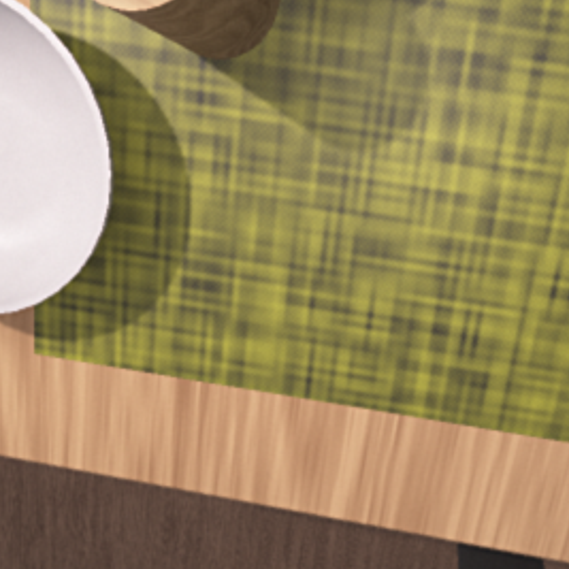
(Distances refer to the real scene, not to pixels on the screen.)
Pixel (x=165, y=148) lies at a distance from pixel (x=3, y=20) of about 75 millimetres.
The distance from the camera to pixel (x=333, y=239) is 322 millimetres.
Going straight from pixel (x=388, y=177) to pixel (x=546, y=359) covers 109 millimetres.
